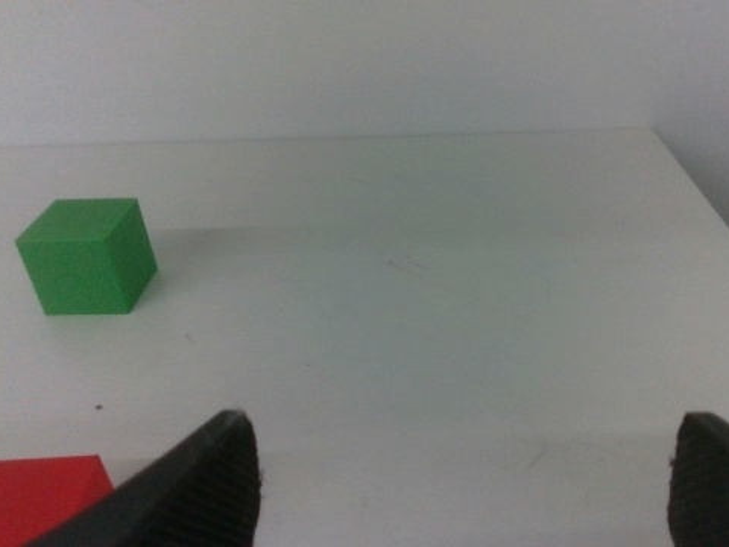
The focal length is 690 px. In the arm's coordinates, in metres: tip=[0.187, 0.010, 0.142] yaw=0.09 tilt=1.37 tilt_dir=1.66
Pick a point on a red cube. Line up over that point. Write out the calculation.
Red cube: at (14, 496)
Spot straight below the gripper: below the picture
Error right in the picture ≈ -0.150 m
Error up in the picture ≈ 0.077 m
Picture right, in the arm's axes = (cos(yaw), sin(yaw)) = (cos(0.09), sin(0.09)) = (0.996, 0.090)
Picture up, in the arm's axes = (-sin(yaw), cos(yaw)) = (-0.090, 0.996)
Move = error right * picture right + error up * picture up = -0.150 * (0.996, 0.090) + 0.077 * (-0.090, 0.996) = (-0.156, 0.063) m
Goal = tip + move = (0.187, 0.010) + (-0.156, 0.063) = (0.031, 0.073) m
Distance to move = sqrt((-0.156)^2 + 0.063^2) = 0.168 m
Lined up before the move (within 0.02 m)? 0.168 >= 0.02, so no
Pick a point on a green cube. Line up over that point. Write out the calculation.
Green cube: at (85, 245)
Spot straight below the gripper: below the picture
Error right in the picture ≈ -0.200 m
Error up in the picture ≈ 0.251 m
Picture right, in the arm's axes = (cos(yaw), sin(yaw)) = (cos(0.09), sin(0.09)) = (0.996, 0.090)
Picture up, in the arm's axes = (-sin(yaw), cos(yaw)) = (-0.090, 0.996)
Move = error right * picture right + error up * picture up = -0.200 * (0.996, 0.090) + 0.251 * (-0.090, 0.996) = (-0.222, 0.232) m
Goal = tip + move = (0.187, 0.010) + (-0.222, 0.232) = (-0.035, 0.242) m
Distance to move = sqrt((-0.222)^2 + 0.232^2) = 0.321 m
Lined up before the move (within 0.02 m)? 0.321 >= 0.02, so no
